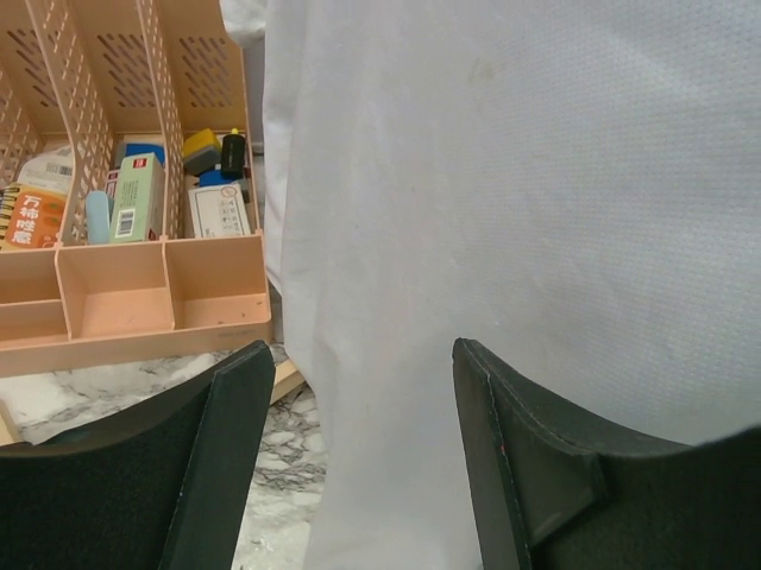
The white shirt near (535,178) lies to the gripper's right.
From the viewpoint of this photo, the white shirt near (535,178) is 15.2 centimeters away.
